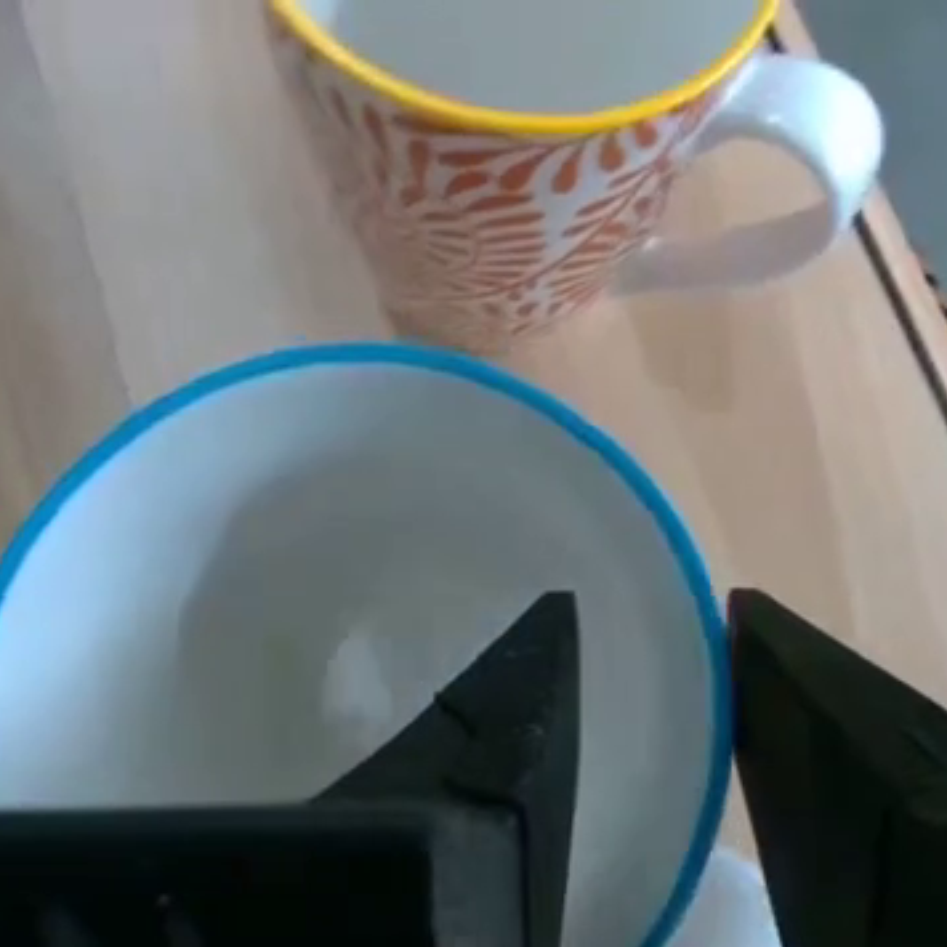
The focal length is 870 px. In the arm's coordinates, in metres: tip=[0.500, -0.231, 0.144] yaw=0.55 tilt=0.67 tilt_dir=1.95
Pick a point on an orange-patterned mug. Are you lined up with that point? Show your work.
Orange-patterned mug: pixel (506, 134)
Spot straight below the gripper: (662, 630)
Gap right in the image ~ -0.021 m
Gap up in the image ~ 0.065 m
Image right, in the arm's axes = (cos(yaw), sin(yaw)) = (cos(0.55), sin(0.55)) = (0.853, 0.523)
Image up, in the arm's axes = (-sin(yaw), cos(yaw)) = (-0.523, 0.853)
Move = gap right * image right + gap up * image up = -0.021 * (0.853, 0.523) + 0.065 * (-0.523, 0.853) = (-0.052, 0.044) m
New position = tip + move = (0.500, -0.231) + (-0.052, 0.044) = (0.448, -0.187) m
Distance to move = sqrt((-0.052)**2 + 0.044**2) = 0.068 m
Lined up (within 0.02 m)? 0.068 >= 0.02, so no
